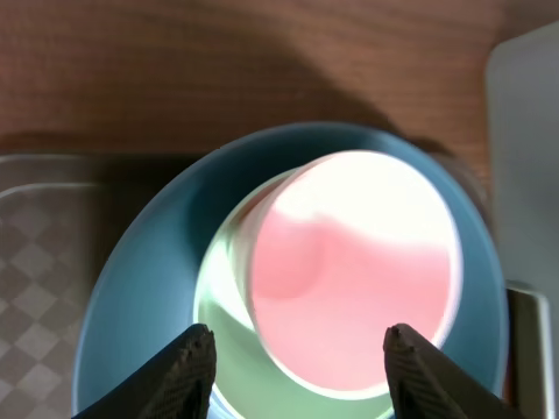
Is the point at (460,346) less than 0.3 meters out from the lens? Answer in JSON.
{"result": true}

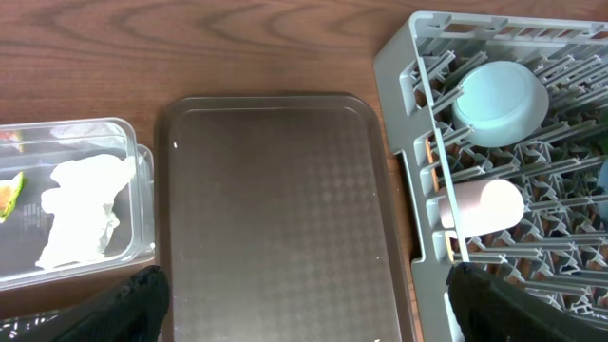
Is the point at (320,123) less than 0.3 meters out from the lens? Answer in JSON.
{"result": false}

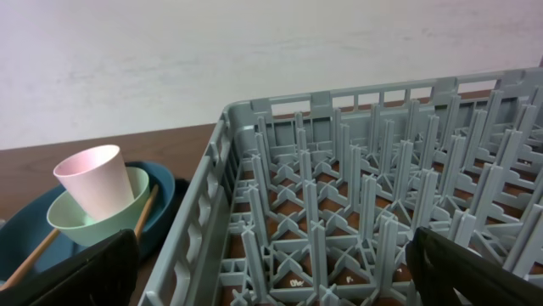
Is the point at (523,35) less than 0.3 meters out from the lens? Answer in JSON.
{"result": false}

